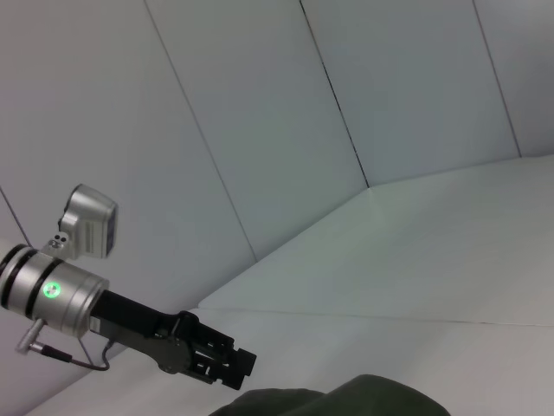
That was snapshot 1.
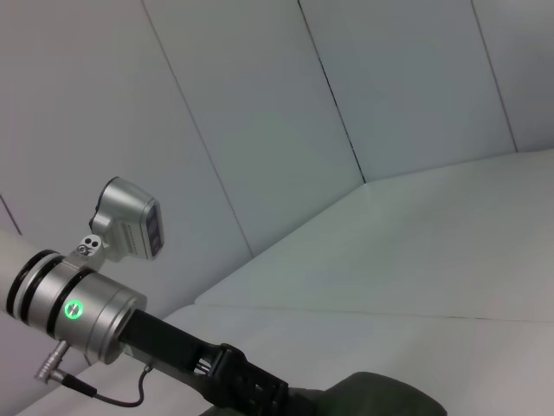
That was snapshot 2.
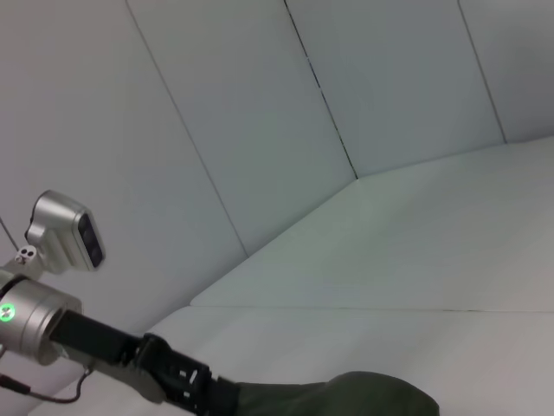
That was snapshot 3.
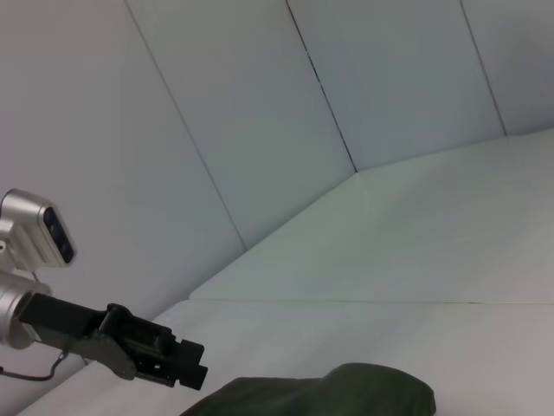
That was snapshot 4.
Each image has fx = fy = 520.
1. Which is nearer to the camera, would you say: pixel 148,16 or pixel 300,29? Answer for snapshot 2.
Pixel 148,16.
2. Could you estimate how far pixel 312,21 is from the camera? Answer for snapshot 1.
Approx. 129.9 cm.
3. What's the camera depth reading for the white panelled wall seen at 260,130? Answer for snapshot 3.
Approx. 120.9 cm.
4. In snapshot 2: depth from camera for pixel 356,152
Approx. 135.4 cm.
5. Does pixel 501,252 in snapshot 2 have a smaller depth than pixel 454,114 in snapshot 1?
Yes.
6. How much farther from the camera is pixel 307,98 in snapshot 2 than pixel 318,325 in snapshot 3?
62.8 cm.
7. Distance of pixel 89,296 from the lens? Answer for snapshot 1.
Approx. 45.1 cm.
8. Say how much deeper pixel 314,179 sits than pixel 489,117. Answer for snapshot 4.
Approx. 21.9 cm.
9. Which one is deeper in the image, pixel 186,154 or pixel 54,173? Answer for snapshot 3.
Pixel 186,154.
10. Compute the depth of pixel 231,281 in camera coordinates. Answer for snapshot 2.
Approx. 101.0 cm.
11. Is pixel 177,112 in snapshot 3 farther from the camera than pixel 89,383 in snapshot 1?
Yes.
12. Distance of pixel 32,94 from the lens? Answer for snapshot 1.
Approx. 87.9 cm.
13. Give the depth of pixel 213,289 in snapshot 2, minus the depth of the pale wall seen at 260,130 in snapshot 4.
-19.4 cm.
